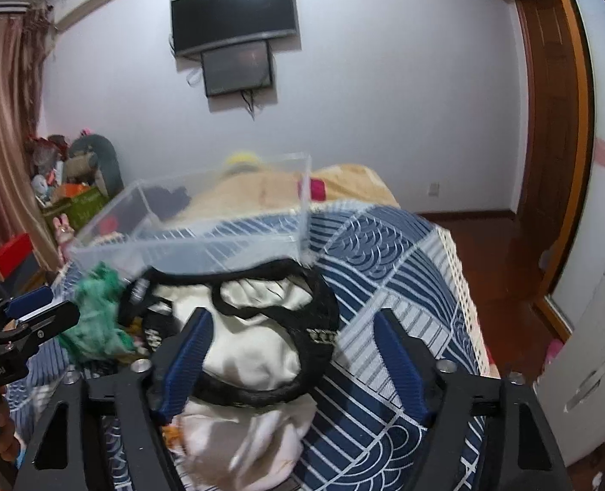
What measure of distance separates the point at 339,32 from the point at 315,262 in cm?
153.9

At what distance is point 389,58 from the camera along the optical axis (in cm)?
121.8

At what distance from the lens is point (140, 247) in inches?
7.39

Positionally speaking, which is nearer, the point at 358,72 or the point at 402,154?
the point at 358,72

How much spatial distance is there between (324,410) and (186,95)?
1.676 m

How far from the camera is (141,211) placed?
0.323 meters

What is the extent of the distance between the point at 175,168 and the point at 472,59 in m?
2.127

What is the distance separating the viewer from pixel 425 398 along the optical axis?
6.2cm

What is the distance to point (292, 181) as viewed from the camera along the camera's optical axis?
1.020 ft

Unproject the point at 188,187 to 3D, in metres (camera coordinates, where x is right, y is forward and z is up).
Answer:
(-0.149, 0.321, 0.077)

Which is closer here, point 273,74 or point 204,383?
point 204,383

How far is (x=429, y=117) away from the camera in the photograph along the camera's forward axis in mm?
1402

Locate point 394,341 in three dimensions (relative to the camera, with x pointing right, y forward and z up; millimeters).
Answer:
(34, 89, -35)

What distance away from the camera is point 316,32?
3.751 ft

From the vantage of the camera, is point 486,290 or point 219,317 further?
point 486,290

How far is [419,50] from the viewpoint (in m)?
1.177

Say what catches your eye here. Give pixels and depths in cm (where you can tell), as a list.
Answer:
- white cloth pouch [252, 447]: 9.7 cm
- white cabinet [591, 374]

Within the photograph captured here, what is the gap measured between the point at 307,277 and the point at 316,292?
14mm
